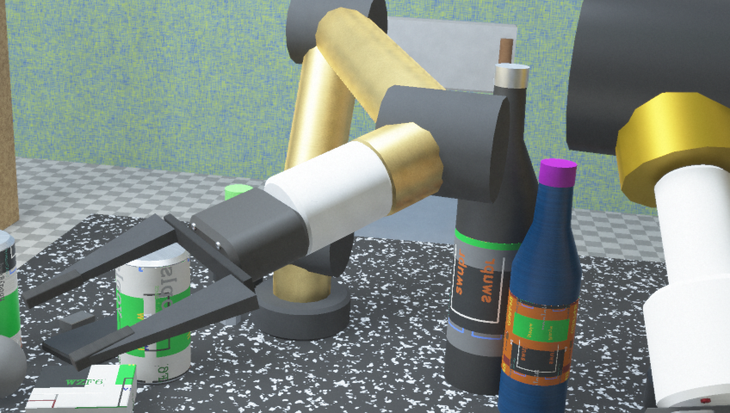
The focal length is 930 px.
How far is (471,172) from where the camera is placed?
0.664 meters

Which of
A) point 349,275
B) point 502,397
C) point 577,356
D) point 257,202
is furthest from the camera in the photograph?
point 349,275

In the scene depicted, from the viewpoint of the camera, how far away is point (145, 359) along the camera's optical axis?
32.96 inches

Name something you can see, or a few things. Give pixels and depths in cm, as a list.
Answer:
- bottle (490, 255): 82.2 cm
- block (76, 320): 95.0 cm
- box (84, 390): 78.0 cm

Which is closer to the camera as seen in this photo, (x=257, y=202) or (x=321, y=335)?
(x=257, y=202)

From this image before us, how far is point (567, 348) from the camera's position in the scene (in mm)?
800

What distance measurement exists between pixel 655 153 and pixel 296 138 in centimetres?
50.3

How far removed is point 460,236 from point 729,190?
1.148 feet

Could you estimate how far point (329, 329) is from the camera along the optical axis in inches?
37.68

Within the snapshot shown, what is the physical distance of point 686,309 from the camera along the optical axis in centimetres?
47.2

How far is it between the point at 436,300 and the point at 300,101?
0.286m

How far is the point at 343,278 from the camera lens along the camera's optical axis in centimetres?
112.5

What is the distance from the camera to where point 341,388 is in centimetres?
86.2

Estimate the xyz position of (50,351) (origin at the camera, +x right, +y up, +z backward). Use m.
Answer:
(-0.304, -0.140, -0.896)

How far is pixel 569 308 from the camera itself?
2.579 ft

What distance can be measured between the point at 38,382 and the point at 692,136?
22.41 inches

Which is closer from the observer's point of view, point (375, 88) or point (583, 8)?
point (583, 8)

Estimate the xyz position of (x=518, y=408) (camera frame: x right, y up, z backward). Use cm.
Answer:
(13.5, -17.7, -81.3)
